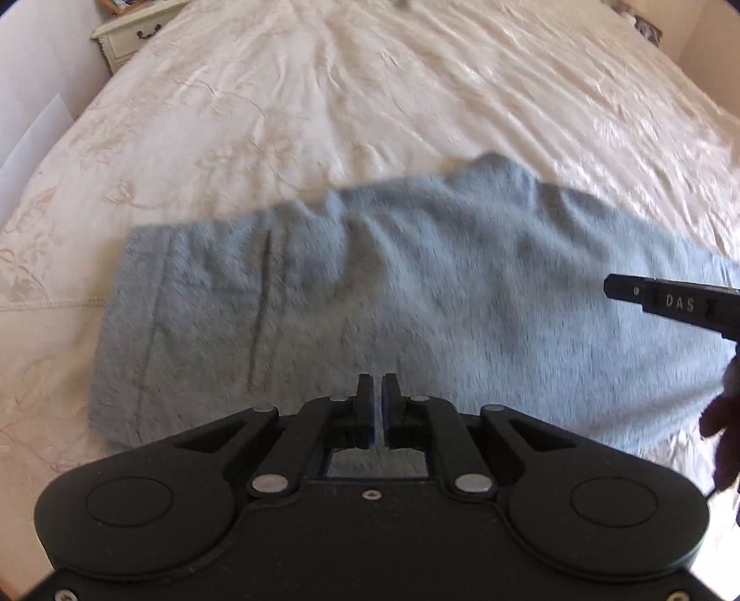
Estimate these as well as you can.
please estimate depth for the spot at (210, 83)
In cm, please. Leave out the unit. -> 30.4
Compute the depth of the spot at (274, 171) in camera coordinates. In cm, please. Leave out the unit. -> 25.4
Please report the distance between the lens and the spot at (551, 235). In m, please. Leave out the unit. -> 0.232
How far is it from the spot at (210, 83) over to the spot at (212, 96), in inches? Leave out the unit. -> 1.3
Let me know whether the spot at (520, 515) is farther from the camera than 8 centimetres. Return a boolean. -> false
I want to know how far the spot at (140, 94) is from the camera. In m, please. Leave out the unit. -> 0.296
